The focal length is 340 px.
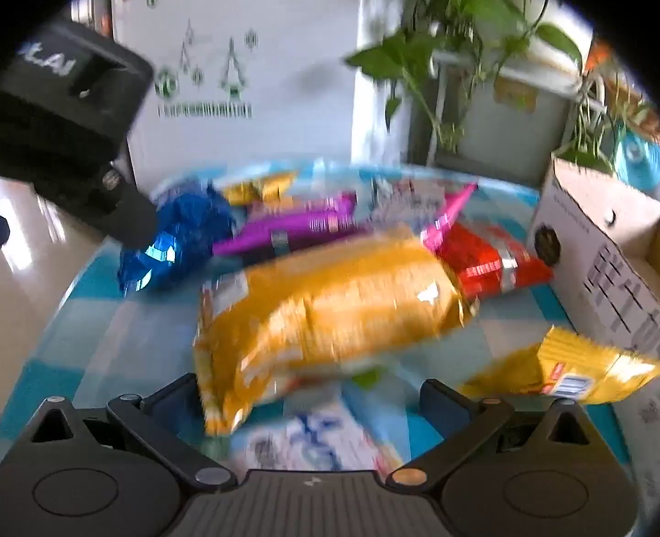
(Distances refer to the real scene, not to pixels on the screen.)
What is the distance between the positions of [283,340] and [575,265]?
0.661 ft

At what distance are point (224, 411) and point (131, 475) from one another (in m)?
0.078

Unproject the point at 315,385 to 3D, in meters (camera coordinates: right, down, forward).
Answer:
(-0.007, 0.057, 0.160)

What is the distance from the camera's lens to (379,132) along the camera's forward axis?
0.470 m

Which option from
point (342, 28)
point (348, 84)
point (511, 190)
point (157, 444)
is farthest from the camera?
point (511, 190)

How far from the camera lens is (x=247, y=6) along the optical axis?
1.104 ft

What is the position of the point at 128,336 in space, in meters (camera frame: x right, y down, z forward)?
(-0.122, 0.040, 0.179)

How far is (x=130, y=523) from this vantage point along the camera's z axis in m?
0.034

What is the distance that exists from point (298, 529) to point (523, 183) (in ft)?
2.298

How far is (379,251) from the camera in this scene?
15.1cm

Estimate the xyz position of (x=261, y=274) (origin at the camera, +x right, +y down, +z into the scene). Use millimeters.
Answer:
(-31, 3, 152)

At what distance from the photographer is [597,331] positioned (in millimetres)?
163

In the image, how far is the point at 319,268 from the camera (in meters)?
0.144

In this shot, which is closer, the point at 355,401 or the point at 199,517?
the point at 199,517

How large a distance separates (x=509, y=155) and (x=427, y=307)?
57.9cm

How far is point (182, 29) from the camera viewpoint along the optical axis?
39.2cm

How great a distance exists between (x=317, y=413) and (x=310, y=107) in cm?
37.0

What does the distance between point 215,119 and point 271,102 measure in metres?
0.117

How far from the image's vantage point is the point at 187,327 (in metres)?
0.188

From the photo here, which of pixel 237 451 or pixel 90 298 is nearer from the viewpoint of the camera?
pixel 237 451

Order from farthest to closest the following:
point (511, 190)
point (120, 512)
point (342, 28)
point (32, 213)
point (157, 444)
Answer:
1. point (32, 213)
2. point (511, 190)
3. point (342, 28)
4. point (157, 444)
5. point (120, 512)

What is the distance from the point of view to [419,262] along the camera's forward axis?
0.476 ft
